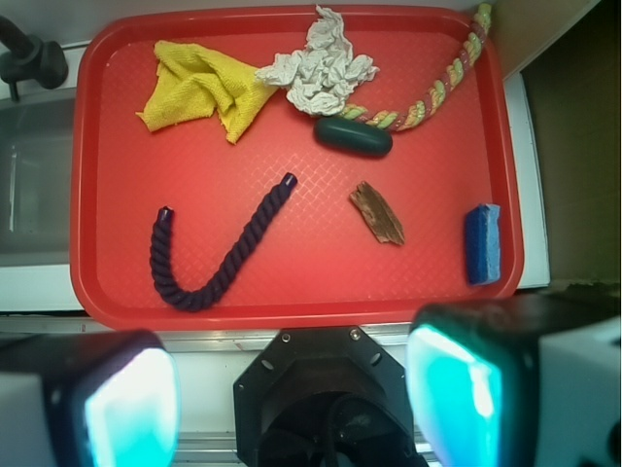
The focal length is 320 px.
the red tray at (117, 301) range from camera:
11.2 inches
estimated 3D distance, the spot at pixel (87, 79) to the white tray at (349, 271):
not in frame
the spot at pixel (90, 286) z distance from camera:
10.9 inches
